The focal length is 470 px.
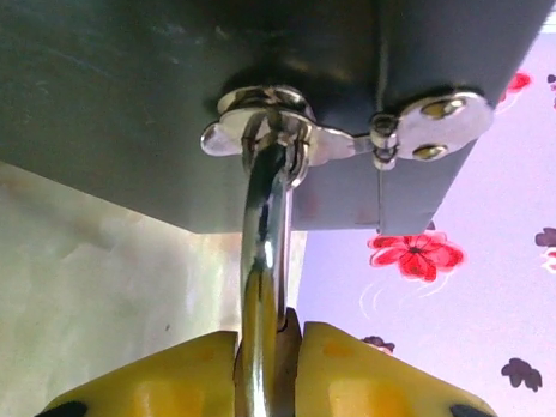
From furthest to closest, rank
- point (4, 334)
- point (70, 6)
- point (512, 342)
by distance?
point (512, 342) > point (4, 334) > point (70, 6)

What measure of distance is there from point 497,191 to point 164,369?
63.8 cm

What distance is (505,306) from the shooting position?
589 millimetres

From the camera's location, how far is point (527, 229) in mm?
610

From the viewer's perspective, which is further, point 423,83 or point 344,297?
point 344,297

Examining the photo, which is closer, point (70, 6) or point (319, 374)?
point (70, 6)

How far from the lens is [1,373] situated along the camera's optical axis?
0.125m

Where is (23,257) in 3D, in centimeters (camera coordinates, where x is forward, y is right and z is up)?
(12.7, -7.0, -1.3)

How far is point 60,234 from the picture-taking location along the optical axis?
141 millimetres

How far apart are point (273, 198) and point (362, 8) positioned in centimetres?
2.7

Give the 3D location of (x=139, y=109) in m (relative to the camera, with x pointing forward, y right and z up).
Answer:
(0.070, -0.021, 0.015)

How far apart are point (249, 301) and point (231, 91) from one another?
30 millimetres

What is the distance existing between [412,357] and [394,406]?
0.557 meters

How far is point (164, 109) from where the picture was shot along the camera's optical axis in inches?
2.75

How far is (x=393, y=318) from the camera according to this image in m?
0.606

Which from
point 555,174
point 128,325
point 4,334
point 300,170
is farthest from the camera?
point 555,174

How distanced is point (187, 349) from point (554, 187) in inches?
25.86

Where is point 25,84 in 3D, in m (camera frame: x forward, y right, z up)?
(0.062, -0.035, 0.017)

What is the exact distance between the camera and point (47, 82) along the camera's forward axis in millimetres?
62

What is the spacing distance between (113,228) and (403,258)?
1.679 ft

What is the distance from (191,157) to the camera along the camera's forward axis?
88 mm

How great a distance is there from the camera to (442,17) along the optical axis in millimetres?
50

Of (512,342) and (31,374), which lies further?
(512,342)
